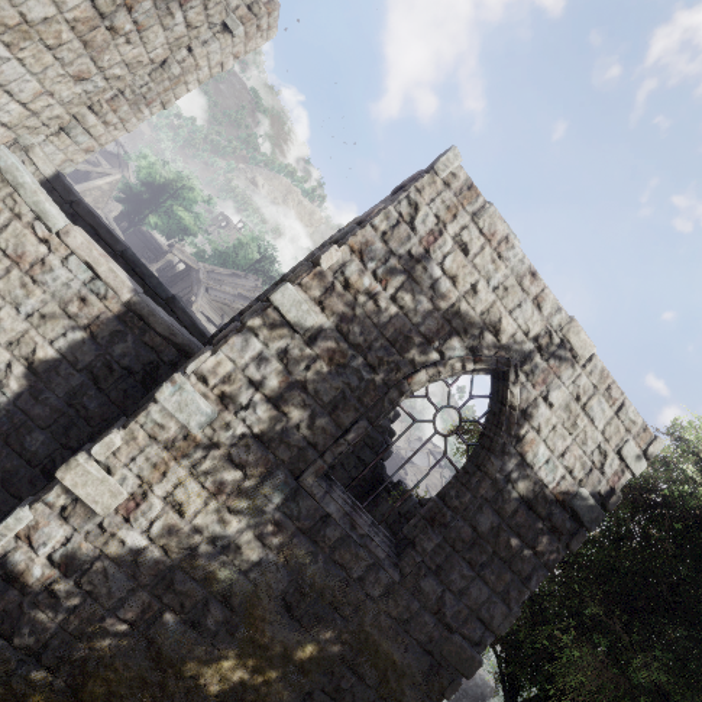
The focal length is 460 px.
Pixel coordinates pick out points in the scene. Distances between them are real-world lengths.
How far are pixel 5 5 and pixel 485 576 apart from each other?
1047cm

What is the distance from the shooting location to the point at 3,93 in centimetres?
780

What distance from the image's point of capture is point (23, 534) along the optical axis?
567 cm

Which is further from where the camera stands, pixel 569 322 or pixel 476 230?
pixel 569 322

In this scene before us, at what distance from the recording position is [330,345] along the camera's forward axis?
6.16 m

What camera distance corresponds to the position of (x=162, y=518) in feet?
19.6

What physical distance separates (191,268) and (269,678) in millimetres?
38537

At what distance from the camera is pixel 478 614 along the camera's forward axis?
7078mm

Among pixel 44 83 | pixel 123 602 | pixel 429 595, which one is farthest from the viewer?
pixel 44 83

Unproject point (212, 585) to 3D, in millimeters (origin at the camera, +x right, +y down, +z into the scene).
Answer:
(-1668, 2856, 6181)

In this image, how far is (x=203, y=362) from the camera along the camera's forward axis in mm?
5861

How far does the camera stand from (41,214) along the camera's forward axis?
21.0 feet

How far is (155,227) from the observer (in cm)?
4935

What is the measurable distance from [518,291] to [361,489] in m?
7.61

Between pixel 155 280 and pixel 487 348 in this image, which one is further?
pixel 155 280

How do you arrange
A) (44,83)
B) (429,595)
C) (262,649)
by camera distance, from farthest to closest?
(44,83)
(429,595)
(262,649)

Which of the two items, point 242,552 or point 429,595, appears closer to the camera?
point 242,552

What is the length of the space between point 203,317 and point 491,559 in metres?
26.2

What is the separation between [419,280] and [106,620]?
556cm

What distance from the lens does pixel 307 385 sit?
615 centimetres

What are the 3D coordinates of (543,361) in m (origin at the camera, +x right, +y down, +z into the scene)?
(2.97, 0.14, 6.88)

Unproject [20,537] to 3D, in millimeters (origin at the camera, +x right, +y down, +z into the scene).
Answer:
(-3584, 2013, 5668)

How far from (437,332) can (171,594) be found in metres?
4.64
